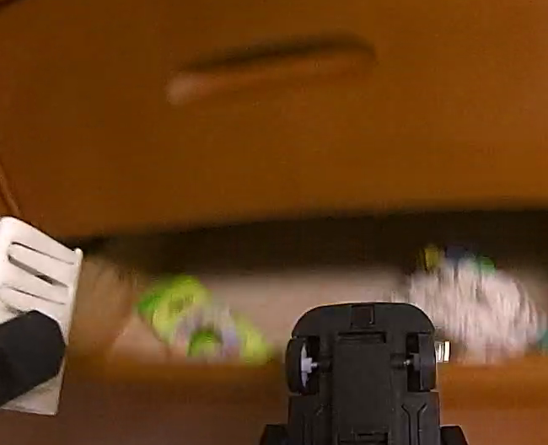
**Which is farther from the spot the photo was taken from, the black toy car at [361, 443] or the green packet at [196, 321]? Answer in JSON.**
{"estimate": "green packet"}

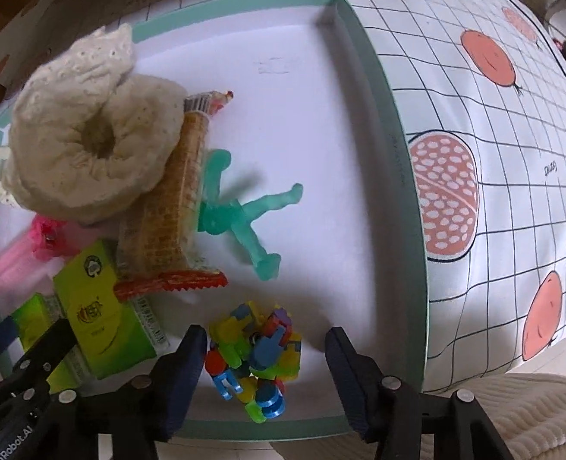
**Which is farther from the spot the photo was taken from, the spot at [420, 162] or the colourful block toy at [259, 357]? Answer in JSON.**
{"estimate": "spot at [420, 162]"}

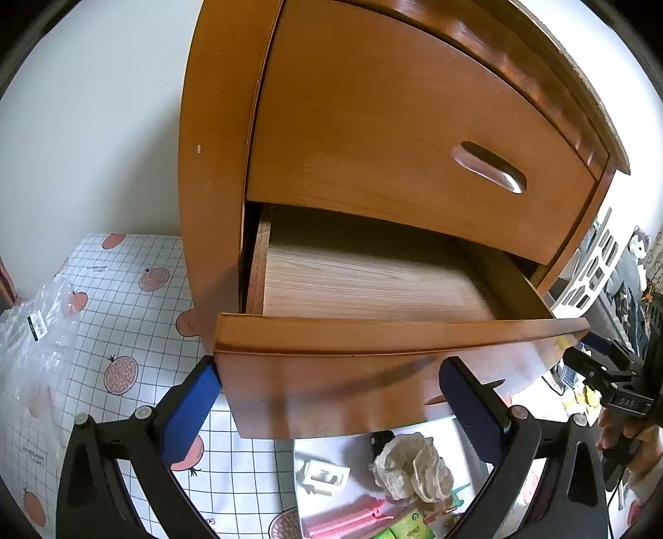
**Which is farther from the spot the photo was taken from, the spot at [524, 284] or the crumpled beige wad at [414, 468]? Answer in JSON.**
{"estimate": "spot at [524, 284]"}

